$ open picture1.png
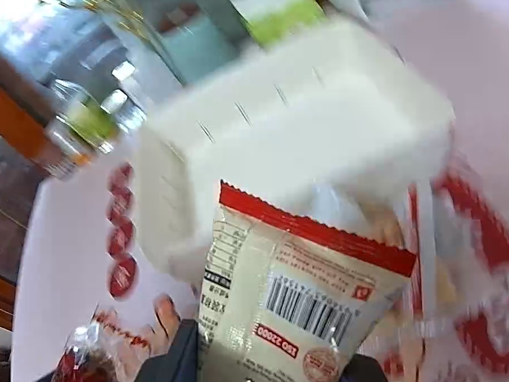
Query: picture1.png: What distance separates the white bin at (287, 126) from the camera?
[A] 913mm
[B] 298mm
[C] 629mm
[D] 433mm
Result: D
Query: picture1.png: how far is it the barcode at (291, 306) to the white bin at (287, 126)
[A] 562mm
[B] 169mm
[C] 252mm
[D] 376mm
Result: D
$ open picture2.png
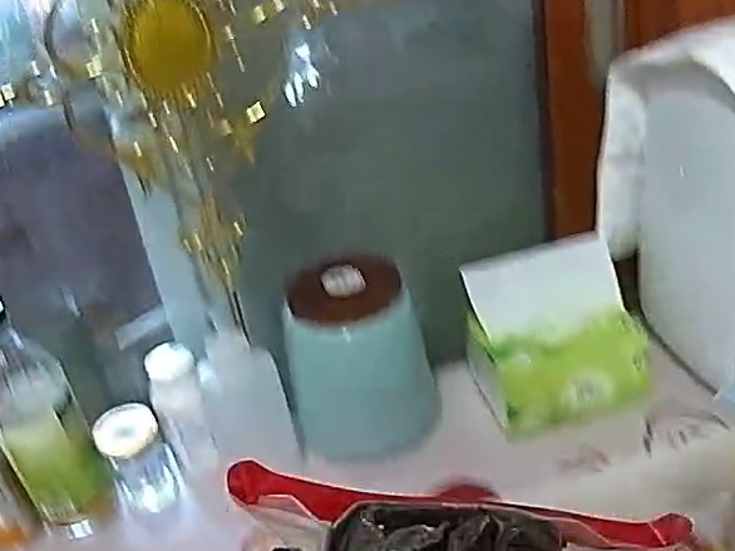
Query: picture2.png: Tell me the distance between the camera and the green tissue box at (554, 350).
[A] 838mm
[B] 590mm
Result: B
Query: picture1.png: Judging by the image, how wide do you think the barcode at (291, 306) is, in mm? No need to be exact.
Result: 11mm
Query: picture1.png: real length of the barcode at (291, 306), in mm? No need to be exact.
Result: 25mm
